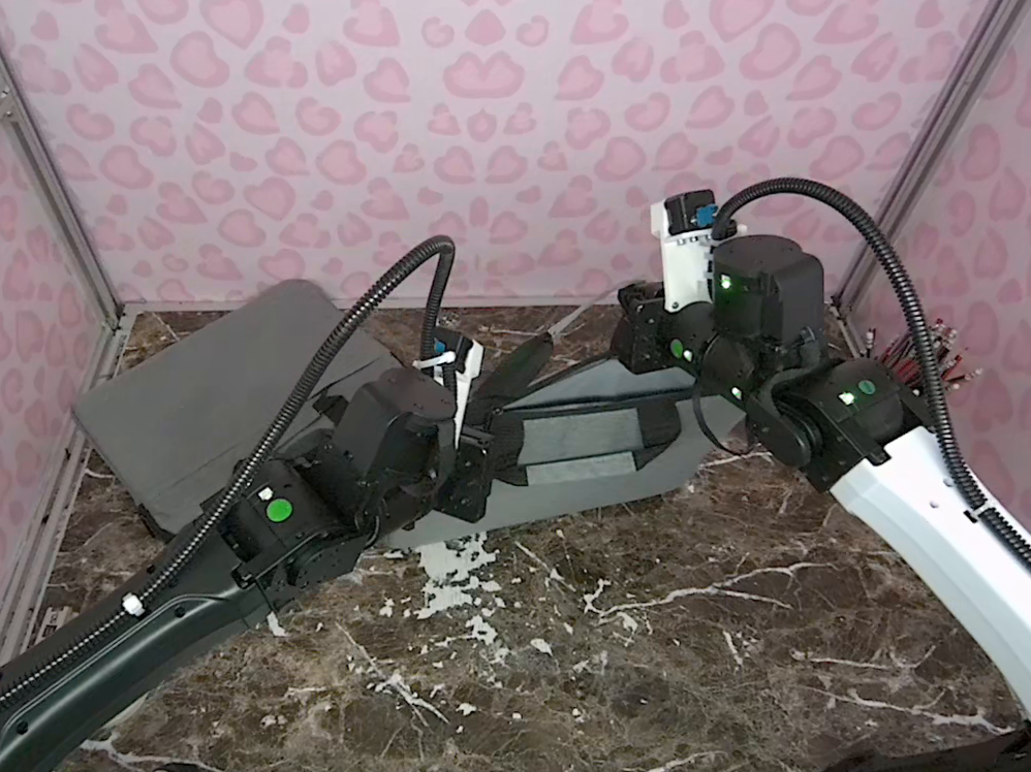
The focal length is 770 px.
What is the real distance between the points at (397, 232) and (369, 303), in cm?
77.1
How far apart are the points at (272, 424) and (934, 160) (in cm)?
100.9
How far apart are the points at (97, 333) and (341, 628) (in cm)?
67.4
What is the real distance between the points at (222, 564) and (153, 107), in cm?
76.0
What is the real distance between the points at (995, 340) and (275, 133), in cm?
96.1
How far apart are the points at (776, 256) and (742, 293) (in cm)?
3.4
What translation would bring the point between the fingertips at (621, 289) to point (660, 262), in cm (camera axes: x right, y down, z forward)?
0.8, -1.1, -10.4
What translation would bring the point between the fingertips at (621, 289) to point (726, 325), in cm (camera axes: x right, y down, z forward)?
3.0, 4.5, -18.7
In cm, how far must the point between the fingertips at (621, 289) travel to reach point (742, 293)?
21.2
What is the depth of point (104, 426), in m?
1.055
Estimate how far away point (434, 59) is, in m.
0.973
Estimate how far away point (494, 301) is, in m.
1.257
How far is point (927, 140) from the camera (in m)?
1.026
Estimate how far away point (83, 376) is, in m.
1.213
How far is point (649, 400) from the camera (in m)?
0.740
